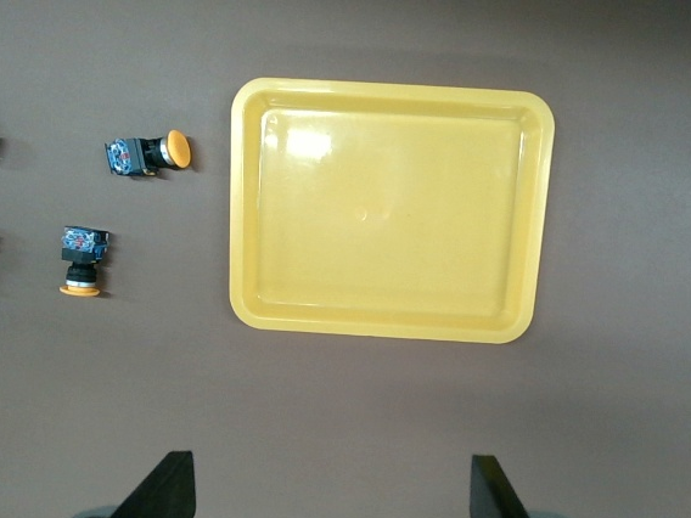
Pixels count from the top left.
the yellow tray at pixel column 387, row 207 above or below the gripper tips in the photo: above
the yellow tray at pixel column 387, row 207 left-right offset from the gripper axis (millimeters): right by 36
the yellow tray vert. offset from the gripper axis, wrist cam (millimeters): up by 113
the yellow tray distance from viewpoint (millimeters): 524
